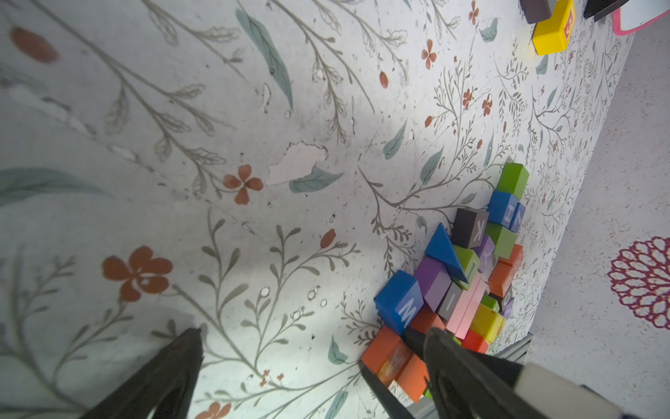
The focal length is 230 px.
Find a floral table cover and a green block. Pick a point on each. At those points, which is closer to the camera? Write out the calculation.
Floral table cover: at (243, 154), depth ≈ 9.7 cm
Green block: at (515, 175), depth ≈ 24.7 cm
Compare the depths: 9.7 < 24.7
Answer: floral table cover
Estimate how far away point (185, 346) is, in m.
0.079
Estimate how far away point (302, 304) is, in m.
0.131
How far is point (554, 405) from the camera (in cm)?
11.8
